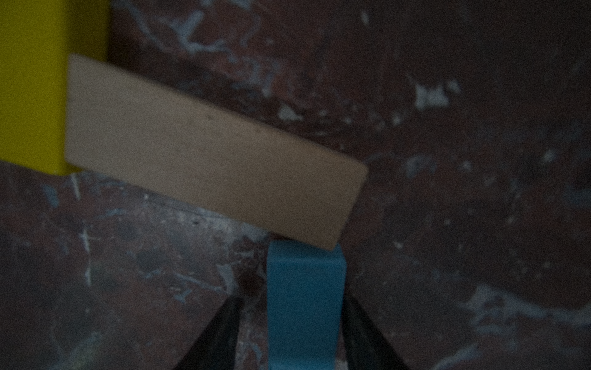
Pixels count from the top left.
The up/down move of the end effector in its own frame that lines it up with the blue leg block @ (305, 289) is 2.0 centimeters up.
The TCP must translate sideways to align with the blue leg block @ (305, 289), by 0.6 centimeters right.
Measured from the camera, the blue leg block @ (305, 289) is 7.8 centimeters away.
